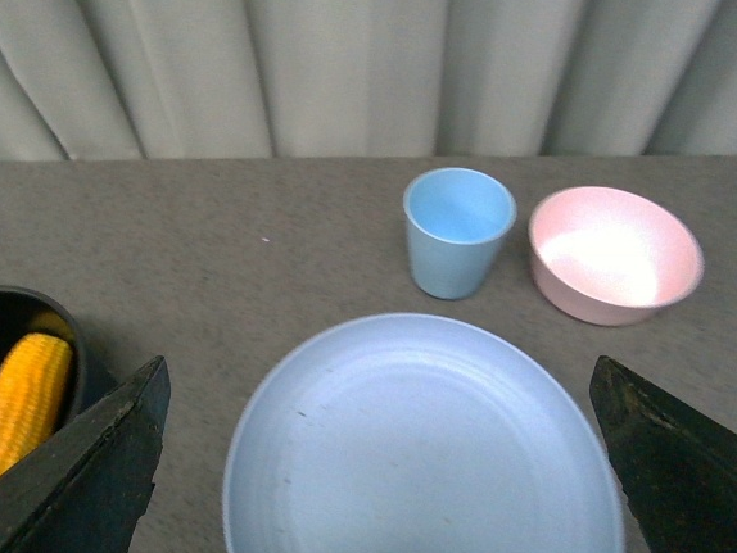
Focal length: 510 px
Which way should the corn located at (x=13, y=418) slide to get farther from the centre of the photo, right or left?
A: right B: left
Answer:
B
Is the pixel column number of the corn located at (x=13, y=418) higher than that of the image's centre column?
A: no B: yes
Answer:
A
